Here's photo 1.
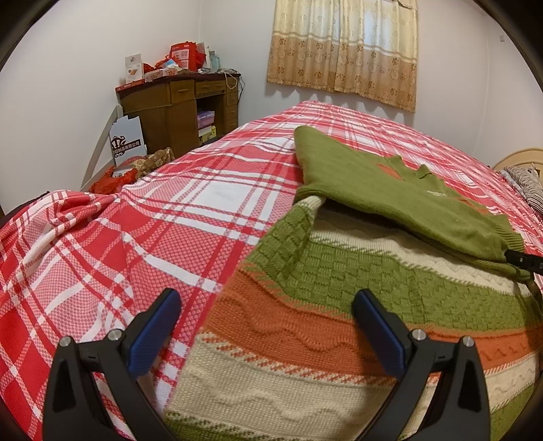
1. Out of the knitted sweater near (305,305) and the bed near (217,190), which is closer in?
The knitted sweater.
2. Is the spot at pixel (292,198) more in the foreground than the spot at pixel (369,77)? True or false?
True.
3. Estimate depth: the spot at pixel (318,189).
5 inches.
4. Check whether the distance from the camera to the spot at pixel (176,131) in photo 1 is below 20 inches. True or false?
False.
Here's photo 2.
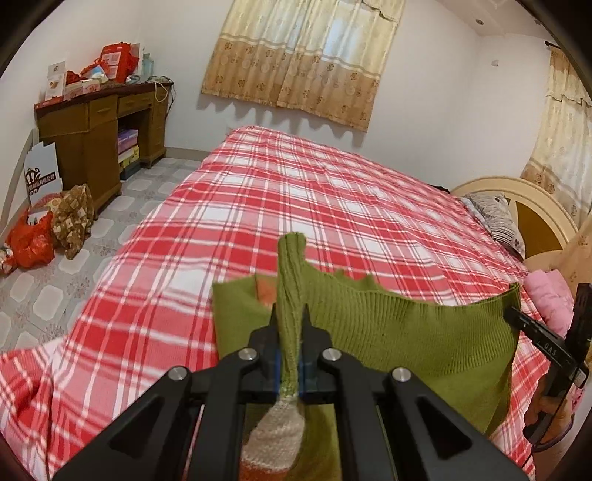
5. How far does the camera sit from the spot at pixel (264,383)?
3 inches.
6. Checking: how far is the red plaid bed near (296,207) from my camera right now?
18 inches.
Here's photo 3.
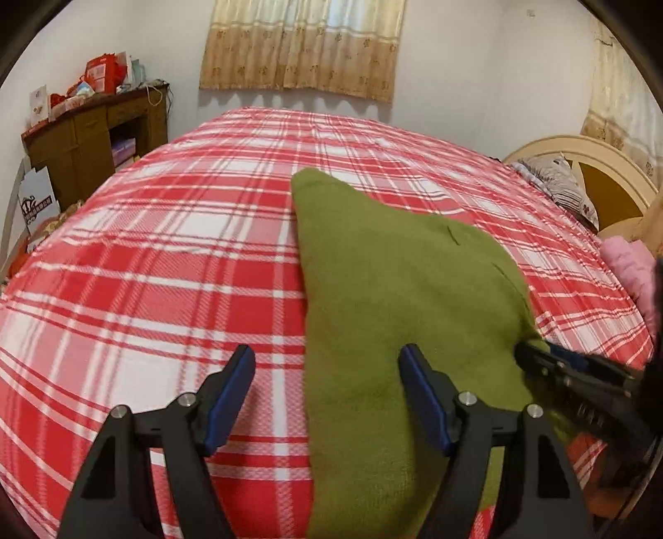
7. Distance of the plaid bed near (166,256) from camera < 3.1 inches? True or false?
False.
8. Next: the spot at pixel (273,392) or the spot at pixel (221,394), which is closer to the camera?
The spot at pixel (221,394).
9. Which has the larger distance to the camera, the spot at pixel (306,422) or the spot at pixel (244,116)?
The spot at pixel (244,116).
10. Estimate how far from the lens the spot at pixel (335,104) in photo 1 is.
61 inches.
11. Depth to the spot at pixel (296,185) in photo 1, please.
7 inches.
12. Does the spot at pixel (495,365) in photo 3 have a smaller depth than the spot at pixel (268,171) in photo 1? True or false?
True.
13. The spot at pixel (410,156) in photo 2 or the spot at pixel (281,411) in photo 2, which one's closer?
The spot at pixel (281,411) in photo 2.
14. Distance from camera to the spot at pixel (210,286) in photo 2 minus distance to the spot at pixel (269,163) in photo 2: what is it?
-15 inches.
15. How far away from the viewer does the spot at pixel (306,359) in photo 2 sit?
3 inches.
